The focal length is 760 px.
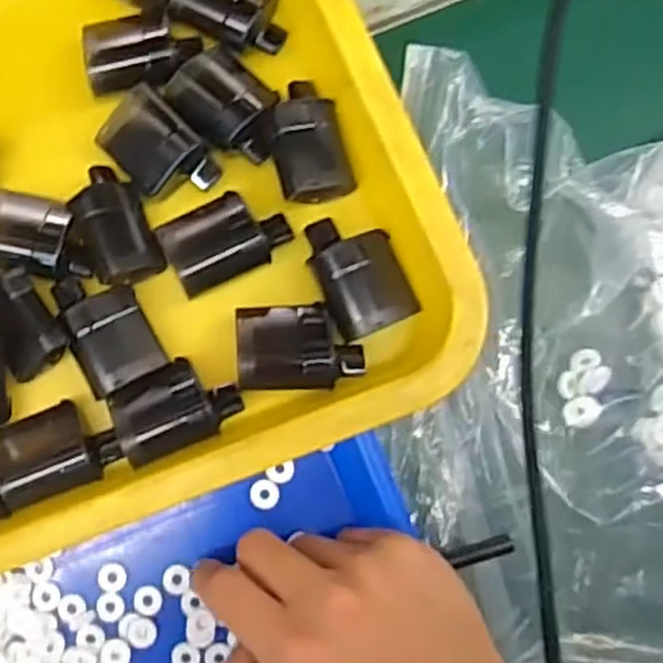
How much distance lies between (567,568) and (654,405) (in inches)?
3.46

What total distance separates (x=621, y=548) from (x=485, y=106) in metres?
0.21

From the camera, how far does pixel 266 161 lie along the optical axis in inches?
13.79

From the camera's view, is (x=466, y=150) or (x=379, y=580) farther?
(x=466, y=150)

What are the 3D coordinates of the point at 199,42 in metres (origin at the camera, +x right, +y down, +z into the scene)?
(-0.064, -0.135, 0.354)

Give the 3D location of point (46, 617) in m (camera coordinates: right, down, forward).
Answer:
(-0.136, 0.137, 0.343)

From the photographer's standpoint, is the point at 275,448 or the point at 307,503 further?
the point at 307,503

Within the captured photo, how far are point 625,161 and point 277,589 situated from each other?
23.9cm

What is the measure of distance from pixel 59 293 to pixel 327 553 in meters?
0.16

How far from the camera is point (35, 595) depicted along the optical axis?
346mm

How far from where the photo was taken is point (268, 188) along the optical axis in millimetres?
349

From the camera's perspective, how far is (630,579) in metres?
0.39

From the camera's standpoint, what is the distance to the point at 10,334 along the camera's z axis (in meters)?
0.32

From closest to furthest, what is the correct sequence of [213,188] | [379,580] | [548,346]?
[379,580] → [213,188] → [548,346]

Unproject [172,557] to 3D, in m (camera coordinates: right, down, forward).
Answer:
(-0.078, 0.109, 0.357)

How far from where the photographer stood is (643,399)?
0.39 meters

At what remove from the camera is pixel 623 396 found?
1.260 feet

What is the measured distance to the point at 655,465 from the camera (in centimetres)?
39.2

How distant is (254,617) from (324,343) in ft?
0.38

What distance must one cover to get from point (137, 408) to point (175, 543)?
0.08 metres

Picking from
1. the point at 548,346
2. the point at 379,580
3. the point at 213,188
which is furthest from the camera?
the point at 548,346

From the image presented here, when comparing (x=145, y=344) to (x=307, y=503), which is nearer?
(x=145, y=344)

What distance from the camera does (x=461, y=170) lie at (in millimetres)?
367
